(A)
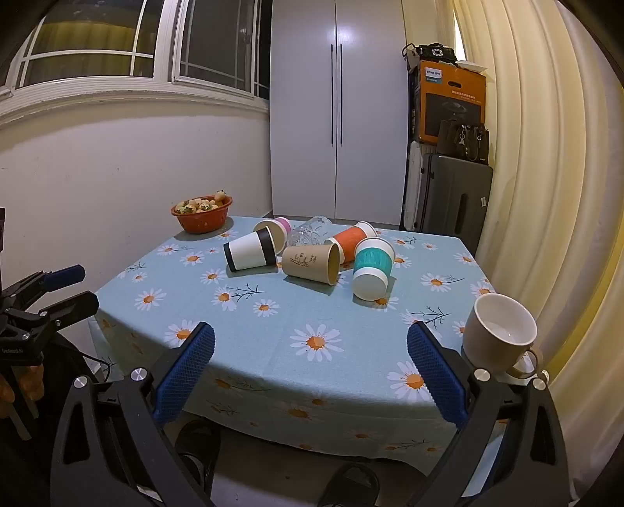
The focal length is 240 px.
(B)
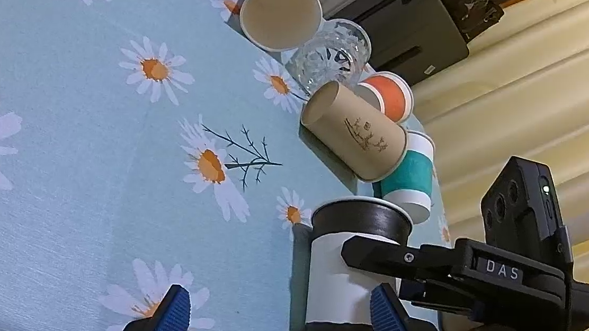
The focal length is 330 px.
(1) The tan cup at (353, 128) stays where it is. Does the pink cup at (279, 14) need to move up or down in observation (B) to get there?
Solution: down
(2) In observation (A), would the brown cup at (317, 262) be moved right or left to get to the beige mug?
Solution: right
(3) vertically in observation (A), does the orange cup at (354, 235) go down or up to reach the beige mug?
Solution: down
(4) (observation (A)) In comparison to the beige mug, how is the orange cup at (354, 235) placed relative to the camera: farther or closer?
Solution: farther
